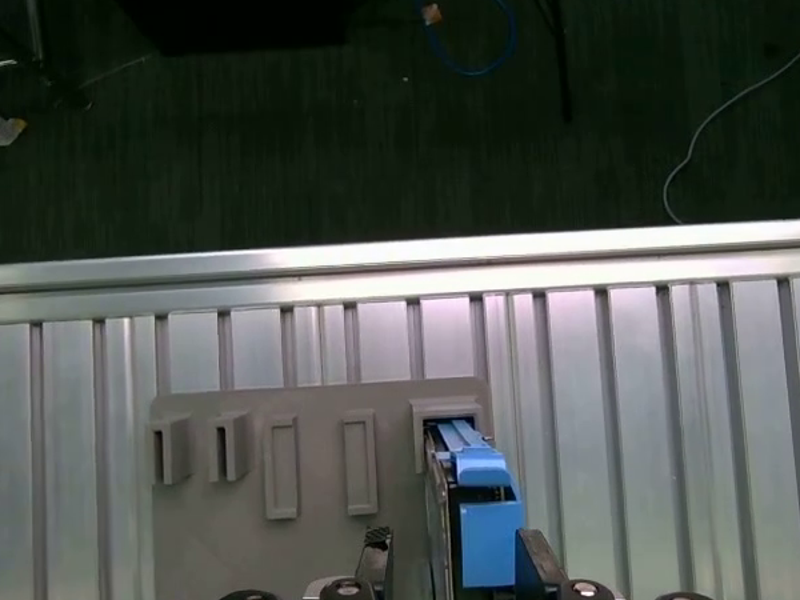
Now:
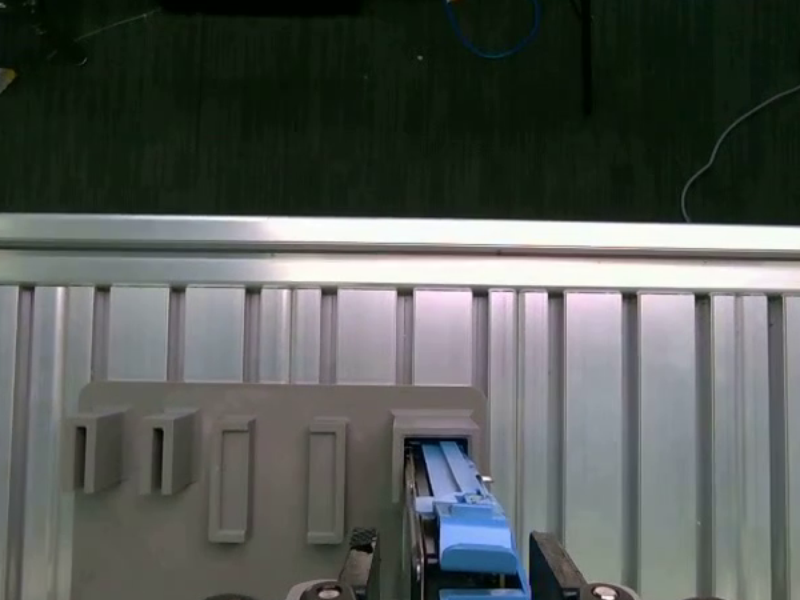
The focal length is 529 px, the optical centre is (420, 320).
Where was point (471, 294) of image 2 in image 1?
[468, 299]
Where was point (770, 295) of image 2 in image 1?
[719, 282]
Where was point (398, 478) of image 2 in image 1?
[419, 453]
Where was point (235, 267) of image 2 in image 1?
[270, 291]
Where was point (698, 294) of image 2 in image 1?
[658, 285]
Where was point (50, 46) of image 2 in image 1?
[57, 95]
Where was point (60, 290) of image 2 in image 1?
[126, 320]
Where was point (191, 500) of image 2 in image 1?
[248, 487]
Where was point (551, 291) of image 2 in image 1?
[535, 292]
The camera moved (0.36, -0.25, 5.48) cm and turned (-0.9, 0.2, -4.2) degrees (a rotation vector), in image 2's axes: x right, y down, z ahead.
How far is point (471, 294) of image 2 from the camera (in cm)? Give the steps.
Same point in image 1: (468, 299)
Lens distortion: small
With the camera's turn undone = (468, 299) rotated by (0.9, -0.2, 4.2) degrees = (468, 294)
Shift in x = 468 - 471 = -3 px, too small to triangulate
Depth by eye ≈ 27.9 cm
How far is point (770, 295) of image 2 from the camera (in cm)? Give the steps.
Same point in image 1: (719, 282)
Lens distortion: small
With the camera's turn undone = (719, 282) rotated by (0.9, -0.2, 4.2) degrees = (719, 296)
Shift in x = 719 - 770 = -51 px
Pixels from centre = 719 - 420 = 299 px
Depth = (focal length * move right - pixels from centre * move ahead) / shift = (529 * 0.36 - 299 * 5.48) / (-51) = (190.44 - 1638.52) / (-51) = -1448.08 / (-51) = 28.4 cm
